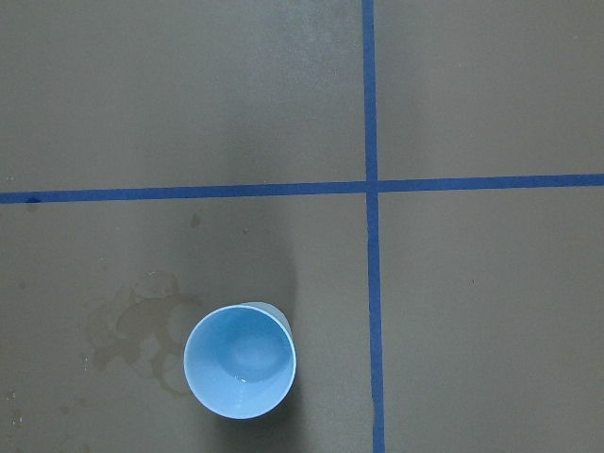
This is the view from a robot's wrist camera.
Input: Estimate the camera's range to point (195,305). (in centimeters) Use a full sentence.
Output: Point (195,305) has a depth from the camera of 38.4 centimeters.
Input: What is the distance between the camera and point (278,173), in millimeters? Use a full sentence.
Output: The camera is separated from point (278,173) by 383 millimeters.
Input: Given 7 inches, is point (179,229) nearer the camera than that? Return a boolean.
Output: False
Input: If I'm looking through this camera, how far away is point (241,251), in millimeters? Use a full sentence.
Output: The estimated depth of point (241,251) from the camera is 383 millimeters.
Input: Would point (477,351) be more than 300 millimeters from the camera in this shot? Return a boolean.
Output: True
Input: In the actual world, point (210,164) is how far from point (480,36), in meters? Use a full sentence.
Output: Taking depth into account, point (210,164) and point (480,36) are 0.260 meters apart.
